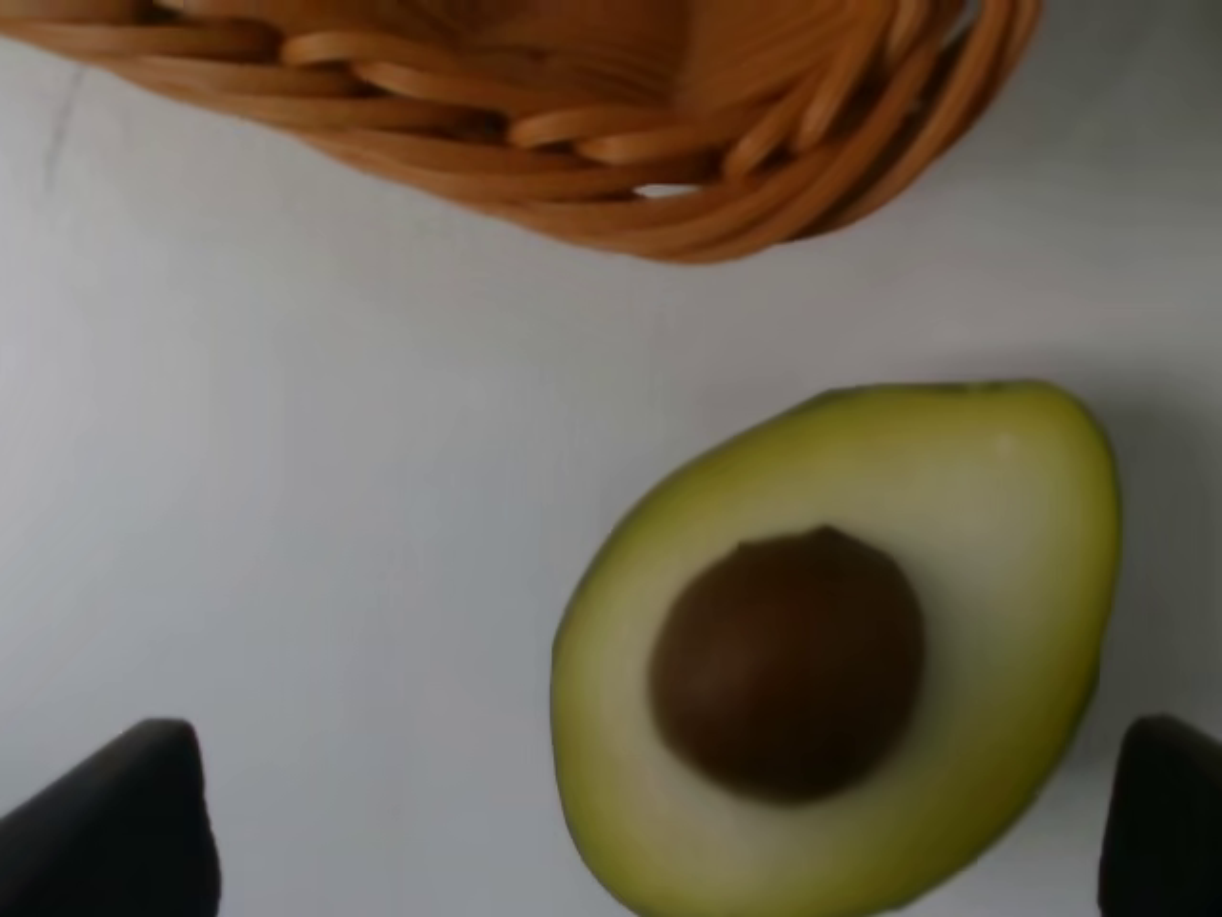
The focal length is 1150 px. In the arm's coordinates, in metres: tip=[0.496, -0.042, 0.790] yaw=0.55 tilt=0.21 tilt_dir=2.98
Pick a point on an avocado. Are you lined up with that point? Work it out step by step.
Avocado: pixel (825, 654)
Spot straight below the gripper: (686, 628)
Error right in the image: about 0.019 m
Error up in the image: about -0.002 m
Image right, in the arm's axes = (cos(yaw), sin(yaw)) = (cos(0.55), sin(0.55)) = (0.853, 0.523)
Image up, in the arm's axes = (-sin(yaw), cos(yaw)) = (-0.523, 0.853)
Move = error right * image right + error up * image up = 0.019 * (0.853, 0.523) + (-0.002) * (-0.523, 0.853) = (0.017, 0.008) m
New position = tip + move = (0.496, -0.042) + (0.017, 0.008) = (0.513, -0.034) m
Length of the move = sqrt(0.017^2 + 0.008^2) = 0.019 m
Lined up (within 0.02 m)? 0.019 < 0.02, so yes
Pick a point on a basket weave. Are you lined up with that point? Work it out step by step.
Basket weave: pixel (652, 128)
Spot straight below the gripper: (686, 628)
Error right in the image: about -0.001 m
Error up in the image: about 0.063 m
Image right, in the arm's axes = (cos(yaw), sin(yaw)) = (cos(0.55), sin(0.55)) = (0.853, 0.523)
Image up, in the arm's axes = (-sin(yaw), cos(yaw)) = (-0.523, 0.853)
Move = error right * image right + error up * image up = -0.001 * (0.853, 0.523) + 0.063 * (-0.523, 0.853) = (-0.034, 0.053) m
New position = tip + move = (0.496, -0.042) + (-0.034, 0.053) = (0.462, 0.011) m
Length of the move = sqrt((-0.034)^2 + 0.053^2) = 0.063 m
Lined up (within 0.02 m)? 0.063 >= 0.02, so no
